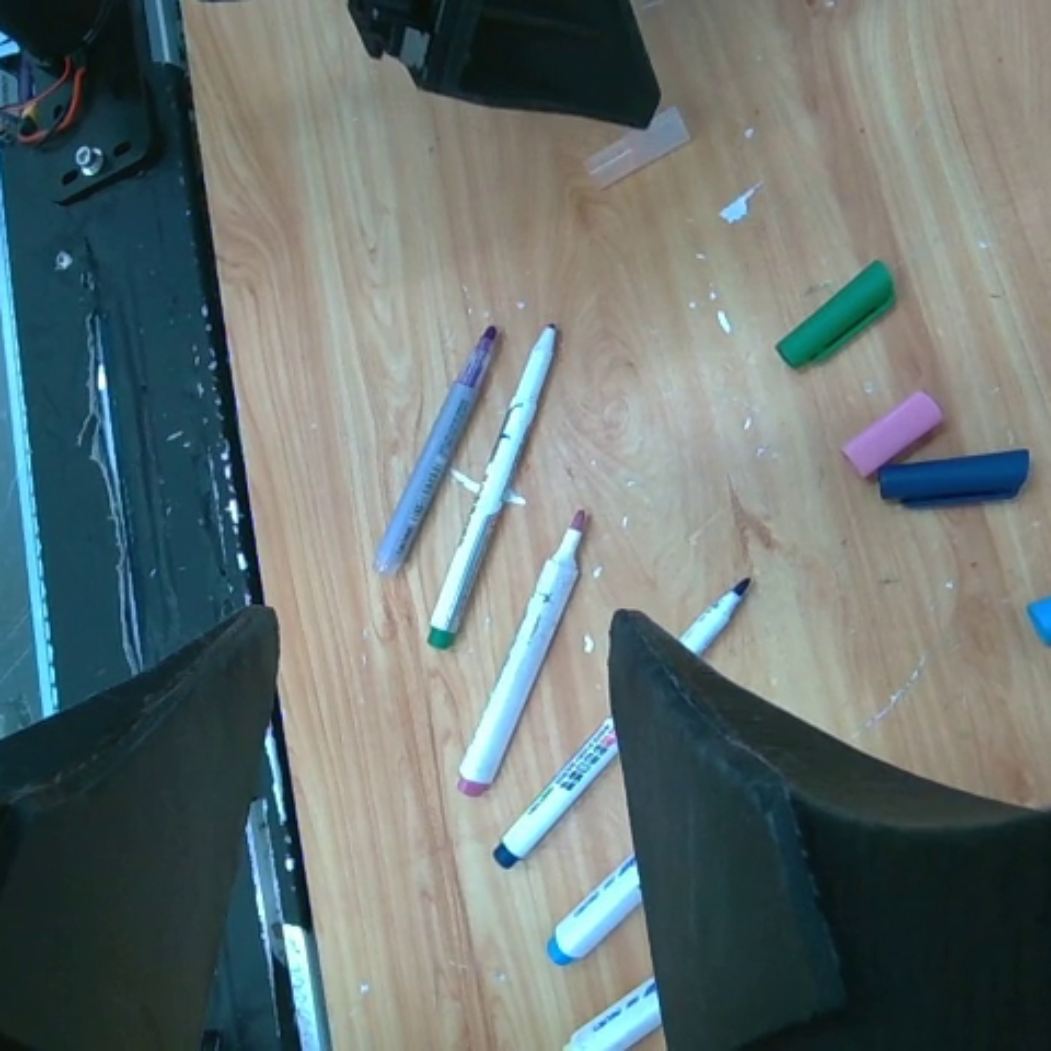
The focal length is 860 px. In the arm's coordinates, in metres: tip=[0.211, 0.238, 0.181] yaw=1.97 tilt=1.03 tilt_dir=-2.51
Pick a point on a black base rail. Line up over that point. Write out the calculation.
Black base rail: pixel (112, 439)
Going straight down, the gripper lands at: (629, 629)
Error right in the picture ≈ -0.247 m
Error up in the picture ≈ 0.089 m
Picture right, in the arm's axes = (cos(yaw), sin(yaw)) = (cos(1.97), sin(1.97)) = (-0.389, 0.921)
Picture up, in the arm's axes = (-sin(yaw), cos(yaw)) = (-0.921, -0.389)
Move = error right × picture right + error up × picture up = -0.247 × (-0.389, 0.921) + 0.089 × (-0.921, -0.389) = (0.014, -0.262) m
Target = tip + move = (0.211, 0.238) + (0.014, -0.262) = (0.225, -0.024) m
Length of the move = √(0.014² + (-0.262)²) = 0.262 m
Lined up to begin with (within 0.02 m)? 0.262 ≥ 0.02, so no
